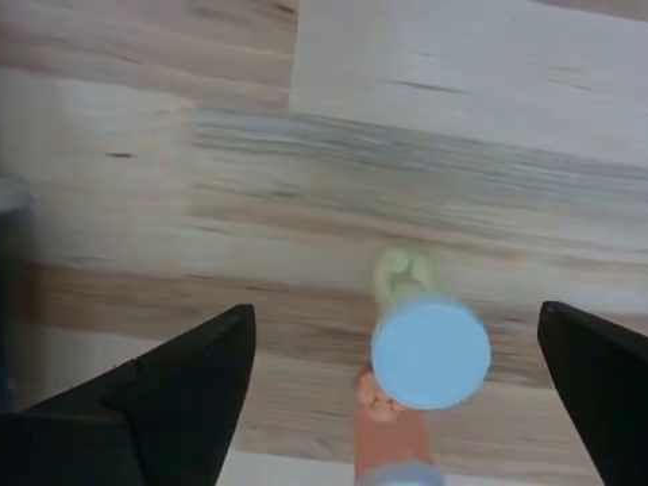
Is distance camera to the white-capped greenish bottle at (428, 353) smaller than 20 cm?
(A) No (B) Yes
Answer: (B)
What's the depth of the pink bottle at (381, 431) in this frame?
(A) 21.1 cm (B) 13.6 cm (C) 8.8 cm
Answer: (B)
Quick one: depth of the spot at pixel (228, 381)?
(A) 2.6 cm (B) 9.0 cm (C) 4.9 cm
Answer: (B)
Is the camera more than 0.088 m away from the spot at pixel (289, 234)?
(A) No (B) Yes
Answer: (B)
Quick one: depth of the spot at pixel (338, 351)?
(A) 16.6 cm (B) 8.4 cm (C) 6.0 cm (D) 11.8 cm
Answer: (A)
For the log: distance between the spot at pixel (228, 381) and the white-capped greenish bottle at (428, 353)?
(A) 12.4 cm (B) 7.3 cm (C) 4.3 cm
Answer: (C)
